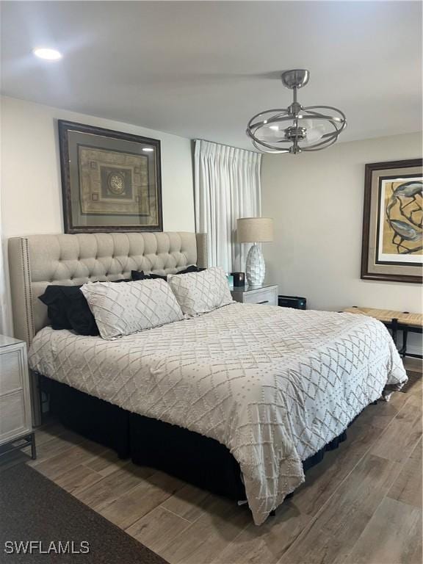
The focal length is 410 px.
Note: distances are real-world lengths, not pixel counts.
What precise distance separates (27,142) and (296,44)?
79.9 inches

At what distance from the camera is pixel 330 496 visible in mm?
2189

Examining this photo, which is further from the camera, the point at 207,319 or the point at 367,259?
the point at 367,259

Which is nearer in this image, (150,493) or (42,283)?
(150,493)

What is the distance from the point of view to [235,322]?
3186mm

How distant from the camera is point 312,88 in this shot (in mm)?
2896

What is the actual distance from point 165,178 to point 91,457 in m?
2.70

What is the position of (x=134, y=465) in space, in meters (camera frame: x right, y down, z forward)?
(-0.47, 1.12, 2.51)

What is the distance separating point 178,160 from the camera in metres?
4.32

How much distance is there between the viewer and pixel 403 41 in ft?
7.20

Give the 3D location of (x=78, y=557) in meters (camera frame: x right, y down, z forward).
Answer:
(-0.58, 1.21, 1.80)

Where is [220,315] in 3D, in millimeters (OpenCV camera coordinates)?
(77, 282, 3461)

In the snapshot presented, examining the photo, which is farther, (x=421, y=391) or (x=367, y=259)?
(x=367, y=259)

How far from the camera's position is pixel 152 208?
4004mm

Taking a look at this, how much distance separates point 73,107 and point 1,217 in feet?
3.40

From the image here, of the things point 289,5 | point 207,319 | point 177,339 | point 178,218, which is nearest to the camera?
point 289,5

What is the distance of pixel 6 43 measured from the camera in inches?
83.6

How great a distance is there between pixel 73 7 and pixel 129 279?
2.18m

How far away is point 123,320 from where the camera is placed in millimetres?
2842

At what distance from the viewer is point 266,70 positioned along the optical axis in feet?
8.35

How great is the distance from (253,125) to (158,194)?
165cm

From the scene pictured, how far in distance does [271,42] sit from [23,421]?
2.65 metres

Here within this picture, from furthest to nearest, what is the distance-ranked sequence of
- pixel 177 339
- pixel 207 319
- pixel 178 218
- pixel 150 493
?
pixel 178 218, pixel 207 319, pixel 177 339, pixel 150 493
